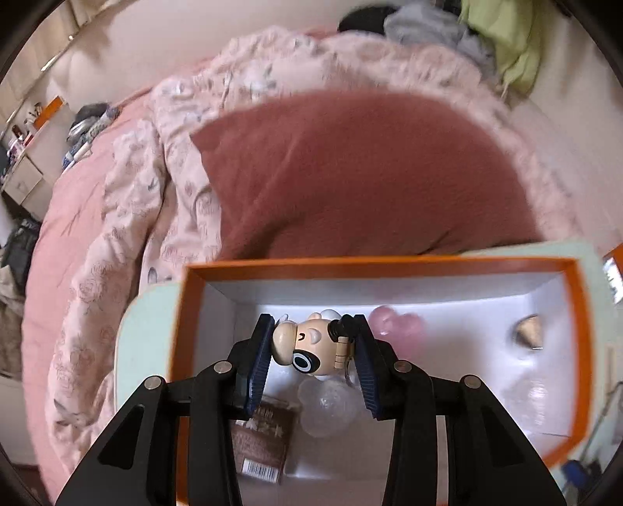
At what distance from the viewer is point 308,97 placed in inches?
6.85

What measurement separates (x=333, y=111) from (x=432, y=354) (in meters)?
0.181

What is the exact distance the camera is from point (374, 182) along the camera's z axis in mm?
139

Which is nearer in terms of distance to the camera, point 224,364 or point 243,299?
point 224,364

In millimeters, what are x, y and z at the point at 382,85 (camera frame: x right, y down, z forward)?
(105, -252, 264)

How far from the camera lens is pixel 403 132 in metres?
0.138

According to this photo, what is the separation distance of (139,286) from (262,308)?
0.259 metres

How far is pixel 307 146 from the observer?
0.469 feet

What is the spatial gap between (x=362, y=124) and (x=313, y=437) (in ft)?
0.678

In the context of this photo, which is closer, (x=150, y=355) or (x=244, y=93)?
(x=150, y=355)

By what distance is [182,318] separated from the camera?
3.98 inches

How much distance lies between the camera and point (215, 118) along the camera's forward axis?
0.236m

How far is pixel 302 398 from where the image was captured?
0.430 feet

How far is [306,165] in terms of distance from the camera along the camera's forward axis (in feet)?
0.465

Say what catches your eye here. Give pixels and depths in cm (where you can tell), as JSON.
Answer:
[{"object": "maroon pillow", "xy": [349, 175], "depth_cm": 14.0}, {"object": "brown packet", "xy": [262, 438], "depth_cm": 10.8}, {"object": "clear ball", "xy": [329, 409]}, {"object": "small beige cartoon figurine", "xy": [308, 346], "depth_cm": 9.1}, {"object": "orange box", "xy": [389, 264], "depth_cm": 9.8}, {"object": "pink heart", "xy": [397, 324], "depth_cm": 13.7}]

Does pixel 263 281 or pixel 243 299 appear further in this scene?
pixel 243 299

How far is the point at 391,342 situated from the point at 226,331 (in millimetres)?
103

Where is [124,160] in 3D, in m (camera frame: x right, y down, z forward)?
(-0.353, -0.191, 0.323)
